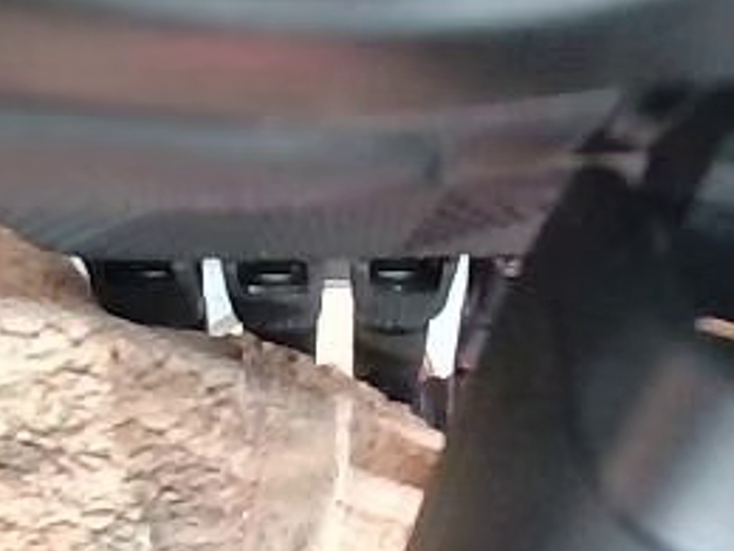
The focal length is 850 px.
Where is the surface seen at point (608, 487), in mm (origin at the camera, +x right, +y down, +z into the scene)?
(15, 13, 51)

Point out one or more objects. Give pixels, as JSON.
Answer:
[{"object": "cloth", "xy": [26, 450]}]

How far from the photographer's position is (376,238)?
0.303ft

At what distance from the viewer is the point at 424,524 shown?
0.070 metres

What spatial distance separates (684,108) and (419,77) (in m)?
0.017

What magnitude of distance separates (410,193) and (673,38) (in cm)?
2.6

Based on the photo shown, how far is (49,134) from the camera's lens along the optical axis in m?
0.068

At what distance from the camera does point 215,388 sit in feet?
0.431

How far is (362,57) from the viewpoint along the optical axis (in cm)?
6.0

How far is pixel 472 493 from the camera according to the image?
0.205 ft

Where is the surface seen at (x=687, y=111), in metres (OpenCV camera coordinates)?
(0.021, -0.010, 0.060)

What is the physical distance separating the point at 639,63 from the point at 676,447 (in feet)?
0.082

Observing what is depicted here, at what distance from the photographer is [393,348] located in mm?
145

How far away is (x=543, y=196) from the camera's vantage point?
0.076 meters
